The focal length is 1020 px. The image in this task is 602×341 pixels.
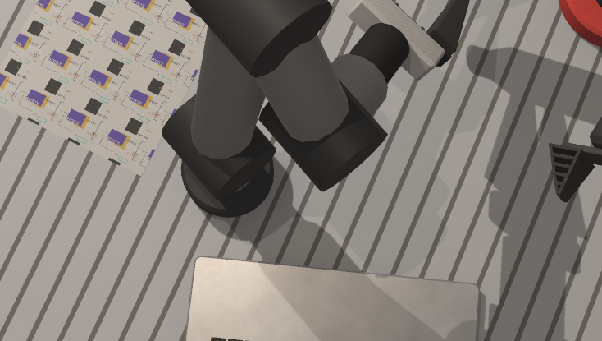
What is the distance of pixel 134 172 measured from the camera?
1.18 metres

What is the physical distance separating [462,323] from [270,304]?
214 millimetres

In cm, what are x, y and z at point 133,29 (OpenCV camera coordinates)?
(-19.8, -16.7, 121.4)

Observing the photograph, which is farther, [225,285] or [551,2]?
[551,2]

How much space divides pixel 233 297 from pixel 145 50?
12.23 inches

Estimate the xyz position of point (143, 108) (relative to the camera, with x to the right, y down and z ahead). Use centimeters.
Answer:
(-18.4, -7.2, 119.4)

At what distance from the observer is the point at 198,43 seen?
1.21 metres

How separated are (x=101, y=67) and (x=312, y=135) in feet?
1.39

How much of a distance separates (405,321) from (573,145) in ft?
1.14

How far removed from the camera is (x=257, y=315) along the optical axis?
1.13 metres

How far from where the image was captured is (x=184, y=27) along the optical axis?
3.986 feet

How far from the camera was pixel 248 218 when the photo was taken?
116.8 centimetres

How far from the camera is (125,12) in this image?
121.9 cm

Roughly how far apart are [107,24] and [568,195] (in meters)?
0.61

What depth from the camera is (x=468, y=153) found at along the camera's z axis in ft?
3.88

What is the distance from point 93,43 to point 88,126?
4.01 inches

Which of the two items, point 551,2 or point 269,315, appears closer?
point 269,315

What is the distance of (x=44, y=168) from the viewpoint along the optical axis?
1.18 metres

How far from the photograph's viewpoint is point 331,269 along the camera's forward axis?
1.15 metres

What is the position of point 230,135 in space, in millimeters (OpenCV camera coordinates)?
(-64, -32, 931)
